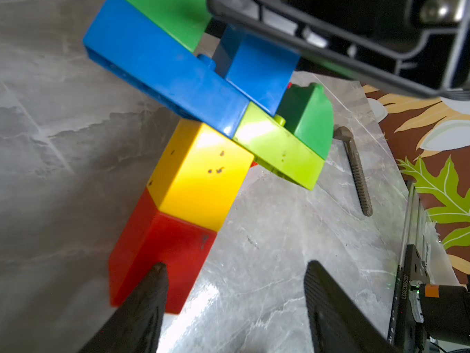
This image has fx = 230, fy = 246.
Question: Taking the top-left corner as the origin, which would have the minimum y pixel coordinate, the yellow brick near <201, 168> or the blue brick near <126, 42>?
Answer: the blue brick

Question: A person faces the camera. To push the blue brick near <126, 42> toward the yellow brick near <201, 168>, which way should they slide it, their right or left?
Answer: left

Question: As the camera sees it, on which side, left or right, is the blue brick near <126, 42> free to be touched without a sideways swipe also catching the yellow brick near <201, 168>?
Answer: left

